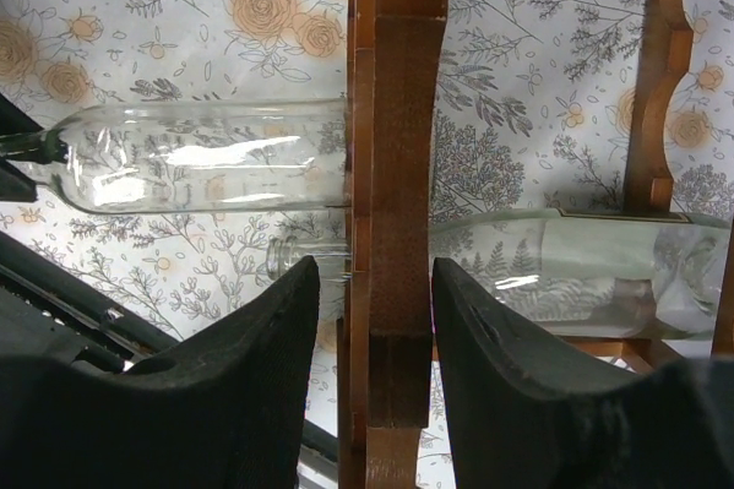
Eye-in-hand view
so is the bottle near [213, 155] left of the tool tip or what Yes.
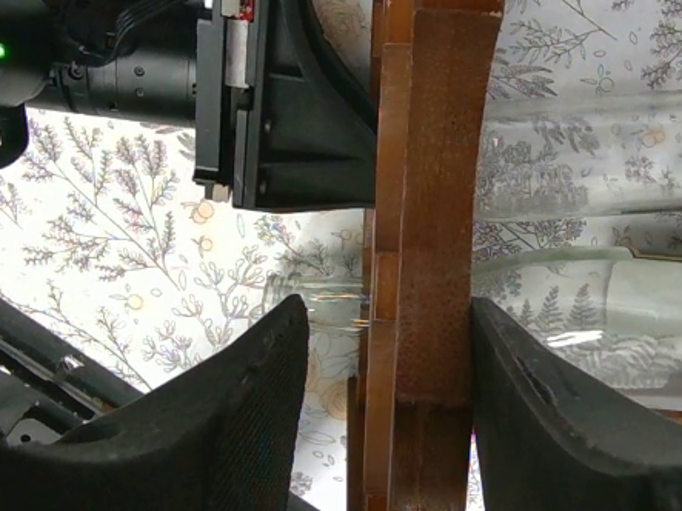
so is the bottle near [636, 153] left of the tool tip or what No.
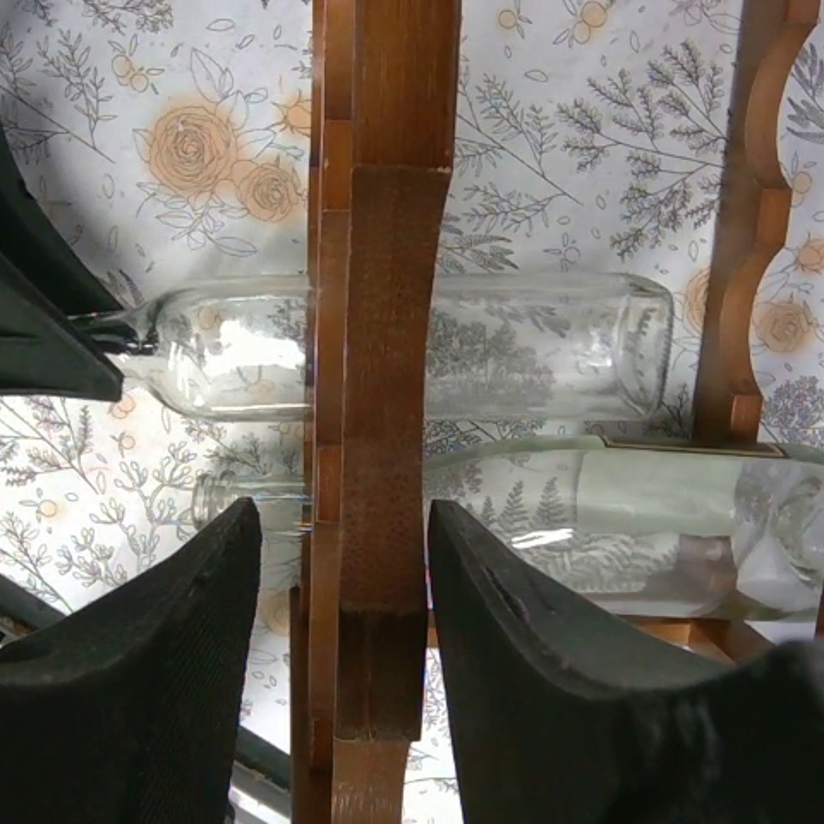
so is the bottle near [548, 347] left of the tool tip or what No.
